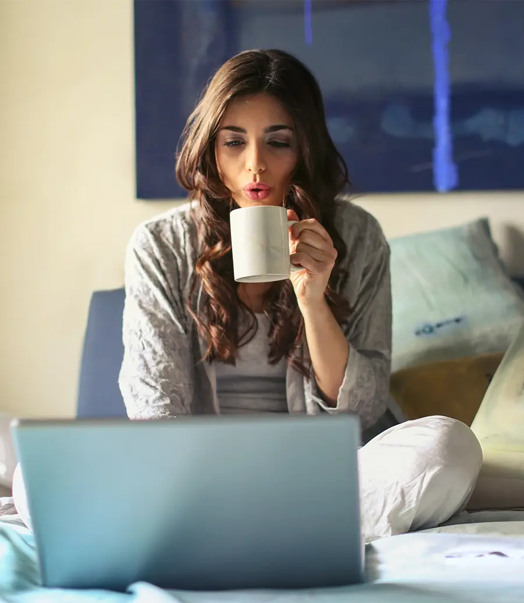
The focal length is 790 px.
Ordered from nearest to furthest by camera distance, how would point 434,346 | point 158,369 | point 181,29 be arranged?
point 158,369
point 434,346
point 181,29

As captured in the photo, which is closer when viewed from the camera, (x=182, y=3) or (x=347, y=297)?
(x=347, y=297)

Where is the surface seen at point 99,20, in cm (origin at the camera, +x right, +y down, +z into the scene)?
(-47, -81, 228)

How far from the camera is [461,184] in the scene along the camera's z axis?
2.15m

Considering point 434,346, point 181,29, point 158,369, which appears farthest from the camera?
point 181,29

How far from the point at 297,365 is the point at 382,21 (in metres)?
1.14

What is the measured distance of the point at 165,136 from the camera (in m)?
2.24

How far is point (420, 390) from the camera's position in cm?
169

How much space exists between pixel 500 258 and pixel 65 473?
5.40 ft

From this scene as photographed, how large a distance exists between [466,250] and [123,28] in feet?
3.80

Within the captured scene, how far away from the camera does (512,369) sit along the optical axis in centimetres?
150

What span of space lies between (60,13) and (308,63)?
0.74m

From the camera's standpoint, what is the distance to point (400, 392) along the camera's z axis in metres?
1.73

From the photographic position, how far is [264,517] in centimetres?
70

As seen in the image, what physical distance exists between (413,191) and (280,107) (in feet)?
2.62

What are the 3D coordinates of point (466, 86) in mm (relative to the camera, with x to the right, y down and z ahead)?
(554, -583, 2143)

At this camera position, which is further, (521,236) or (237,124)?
(521,236)

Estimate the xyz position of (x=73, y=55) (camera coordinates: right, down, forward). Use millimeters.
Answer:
(-547, -713, 2293)

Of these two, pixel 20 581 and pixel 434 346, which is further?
pixel 434 346

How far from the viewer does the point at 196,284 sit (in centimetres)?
155

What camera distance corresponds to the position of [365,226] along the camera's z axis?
1.66 metres

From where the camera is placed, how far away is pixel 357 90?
2.18 meters

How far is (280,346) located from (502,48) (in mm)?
1148
